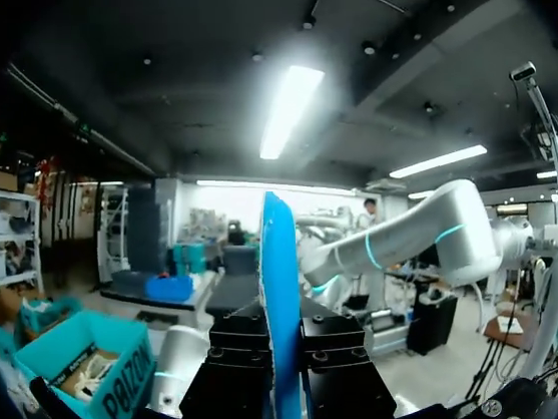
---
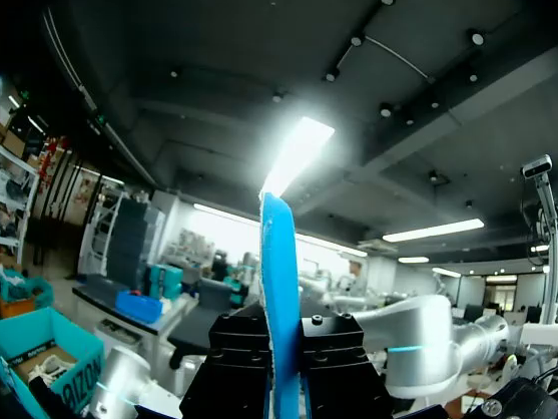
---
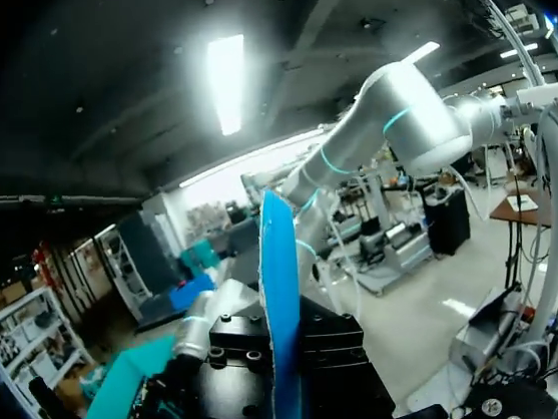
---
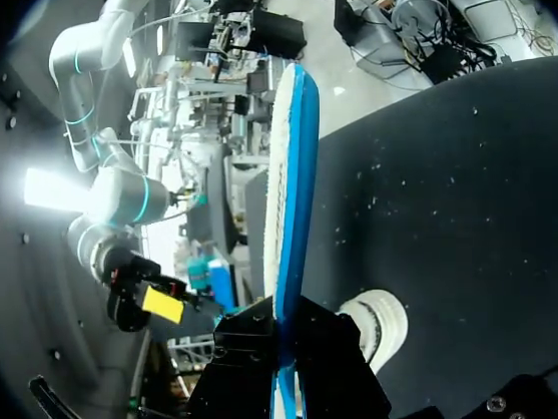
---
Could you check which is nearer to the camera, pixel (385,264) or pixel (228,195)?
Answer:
Pixel (385,264).
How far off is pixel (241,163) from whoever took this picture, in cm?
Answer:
About 135 centimetres.
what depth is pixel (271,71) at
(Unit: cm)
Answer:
About 166 centimetres.
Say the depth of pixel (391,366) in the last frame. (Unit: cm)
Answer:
About 18 centimetres.
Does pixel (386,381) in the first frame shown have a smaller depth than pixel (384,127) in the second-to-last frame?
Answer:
Nope.
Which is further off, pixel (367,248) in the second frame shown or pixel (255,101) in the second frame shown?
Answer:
Pixel (367,248) in the second frame shown.
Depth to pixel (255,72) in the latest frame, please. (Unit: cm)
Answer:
About 170 centimetres.
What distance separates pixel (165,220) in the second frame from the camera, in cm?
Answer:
About 450 centimetres.
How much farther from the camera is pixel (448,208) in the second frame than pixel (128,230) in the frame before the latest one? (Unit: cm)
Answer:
97 centimetres.
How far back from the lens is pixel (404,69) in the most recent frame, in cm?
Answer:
About 68 centimetres.
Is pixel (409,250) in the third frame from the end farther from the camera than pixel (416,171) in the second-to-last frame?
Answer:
Yep.
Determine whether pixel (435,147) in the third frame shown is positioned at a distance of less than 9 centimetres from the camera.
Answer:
Nope.
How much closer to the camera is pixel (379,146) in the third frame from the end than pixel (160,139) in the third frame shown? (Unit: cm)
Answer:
127 centimetres.
